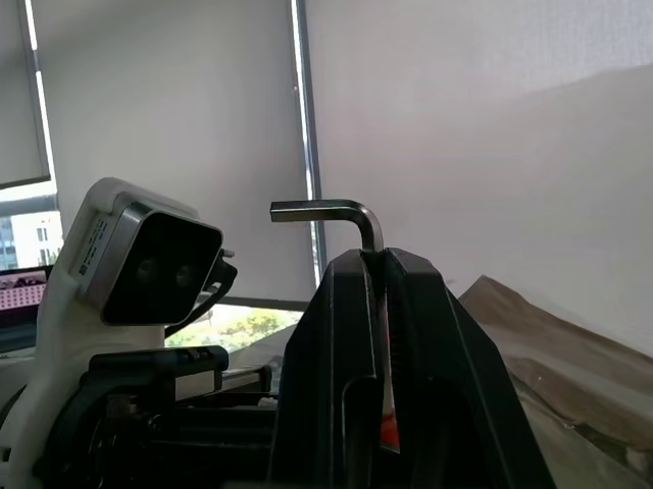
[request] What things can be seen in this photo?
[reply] There is an L-shaped hex key, a black gripper, a white device with a dark camera-like front, pale window blinds, part of a screen and a brown plastic-looking sheet or bag.
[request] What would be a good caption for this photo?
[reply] A robot gripper holds up a bent metal tool in front of window blinds.
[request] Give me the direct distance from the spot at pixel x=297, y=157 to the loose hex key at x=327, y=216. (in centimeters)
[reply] 70.9
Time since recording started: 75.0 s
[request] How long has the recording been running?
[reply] The recording has been running for 75.0 s.
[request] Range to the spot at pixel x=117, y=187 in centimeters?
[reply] 13.2
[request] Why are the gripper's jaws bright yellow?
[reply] They aren't; they're black.
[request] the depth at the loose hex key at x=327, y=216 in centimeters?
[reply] 10.3
